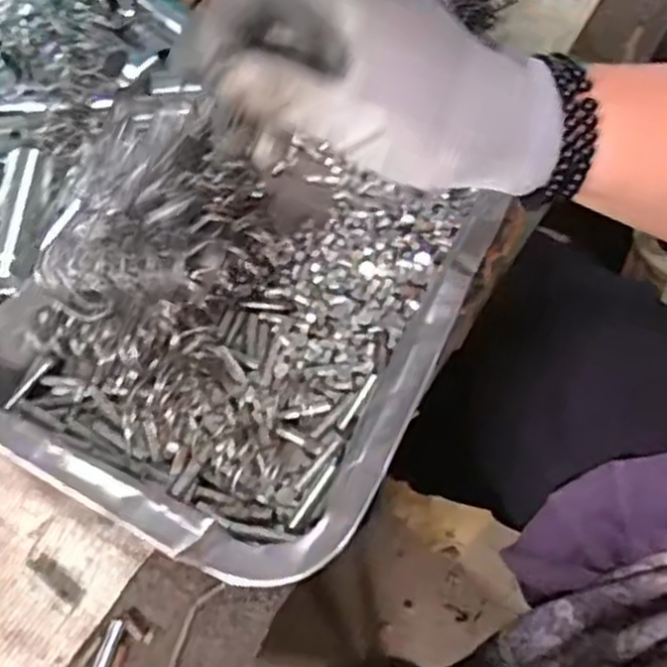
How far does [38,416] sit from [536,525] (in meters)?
0.30

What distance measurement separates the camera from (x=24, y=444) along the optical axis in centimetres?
31.1

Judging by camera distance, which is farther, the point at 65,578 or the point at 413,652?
the point at 413,652

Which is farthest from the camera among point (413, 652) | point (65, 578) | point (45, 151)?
point (413, 652)

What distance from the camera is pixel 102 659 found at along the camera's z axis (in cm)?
28.5

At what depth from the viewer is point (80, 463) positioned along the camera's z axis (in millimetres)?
306

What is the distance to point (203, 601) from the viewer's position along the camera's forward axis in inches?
11.66

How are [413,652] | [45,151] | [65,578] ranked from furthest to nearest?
[413,652] > [45,151] > [65,578]

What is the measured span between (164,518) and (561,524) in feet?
0.88

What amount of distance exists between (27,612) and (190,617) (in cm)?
6.2

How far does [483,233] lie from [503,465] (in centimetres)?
24.5

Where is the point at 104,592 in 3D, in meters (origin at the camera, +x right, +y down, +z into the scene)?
(-0.086, 0.095, 0.304)

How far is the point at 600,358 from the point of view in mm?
490

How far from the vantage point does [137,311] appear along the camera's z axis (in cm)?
35.7

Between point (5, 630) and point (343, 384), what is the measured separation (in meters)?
0.16

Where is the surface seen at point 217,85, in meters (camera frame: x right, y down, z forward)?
(-0.043, -0.093, 0.282)

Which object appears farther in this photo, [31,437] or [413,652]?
[413,652]

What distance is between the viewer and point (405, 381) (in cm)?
31.9

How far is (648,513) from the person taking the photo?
0.44 metres

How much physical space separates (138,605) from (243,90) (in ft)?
0.64

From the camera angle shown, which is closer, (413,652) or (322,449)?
(322,449)

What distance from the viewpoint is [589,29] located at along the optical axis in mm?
491

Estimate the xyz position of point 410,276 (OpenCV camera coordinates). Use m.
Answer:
(0.036, -0.028, 0.367)
